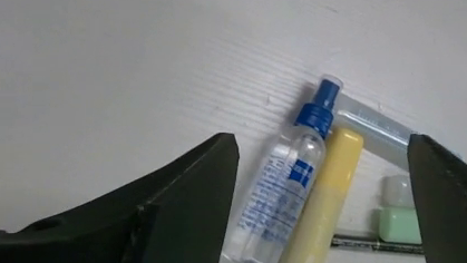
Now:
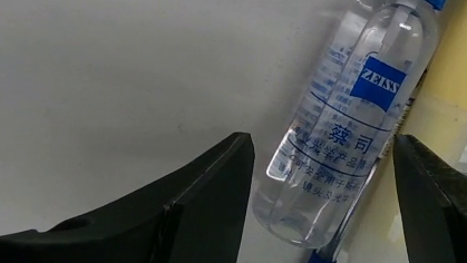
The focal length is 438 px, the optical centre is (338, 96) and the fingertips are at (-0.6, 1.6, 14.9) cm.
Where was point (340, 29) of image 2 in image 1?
[273, 151]
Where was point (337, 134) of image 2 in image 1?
[280, 199]
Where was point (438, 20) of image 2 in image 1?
[325, 144]
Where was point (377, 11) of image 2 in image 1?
[293, 140]
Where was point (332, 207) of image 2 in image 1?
[277, 245]
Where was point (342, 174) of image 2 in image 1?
[284, 223]
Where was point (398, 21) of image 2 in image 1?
[306, 143]
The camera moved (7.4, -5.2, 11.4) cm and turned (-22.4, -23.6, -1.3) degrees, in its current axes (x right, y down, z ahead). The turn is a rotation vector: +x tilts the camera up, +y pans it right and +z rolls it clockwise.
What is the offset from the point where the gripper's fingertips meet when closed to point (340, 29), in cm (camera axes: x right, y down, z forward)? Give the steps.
Same point in image 1: (273, 151)
Lens distortion: small
Corrected for the turn = (273, 151) rotated by (22.4, 23.6, 1.3) degrees = (461, -26)
Disparity in x = 461 − 340 = 121 px
Pixels from centre = 461 − 338 = 123 px
Depth = (focal length × move right − pixels from centre × move ahead) ÷ disparity = (438 × 7.4 − 123 × 11.4) ÷ 121 = (3241.2 − 1402.2) ÷ 121 = 1839 ÷ 121 = 15.2 cm
Right of the camera = (x − centre x) × depth ÷ focal length = (340 − 338) × 15.2 ÷ 438 = 0.1 cm
Down from the camera = (y − centre y) × depth ÷ focal length = (29 − 96) × 15.2 ÷ 438 = -2.3 cm
From the fingertips = (right, down, depth) − fingertips = (0.1, -2.3, 15.2) − (-0.6, 1.6, 14.9) = (0.7, -3.9, 0.3) cm
Between the fingers? no
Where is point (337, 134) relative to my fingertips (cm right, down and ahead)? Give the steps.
Same point in image 1: (280, 199)
Lens distortion: small
Corrected for the turn = (280, 199) rotated by (22.4, 23.6, 1.3) degrees = (466, 24)
Disparity in x = 466 − 337 = 129 px
Pixels from centre = 466 − 338 = 128 px
Depth = (focal length × move right − pixels from centre × move ahead) ÷ disparity = (438 × 7.4 − 128 × 11.4) ÷ 129 = (3241.2 − 1459.2) ÷ 129 = 1782 ÷ 129 = 13.8 cm
Right of the camera = (x − centre x) × depth ÷ focal length = (337 − 338) × 13.8 ÷ 438 = 0.0 cm
Down from the camera = (y − centre y) × depth ÷ focal length = (134 − 96) × 13.8 ÷ 438 = 1.2 cm
From the fingertips = (right, down, depth) − fingertips = (0.0, 1.2, 13.8) − (-0.6, 1.6, 14.9) = (0.6, -0.4, -1.1) cm
Between the fingers? maybe
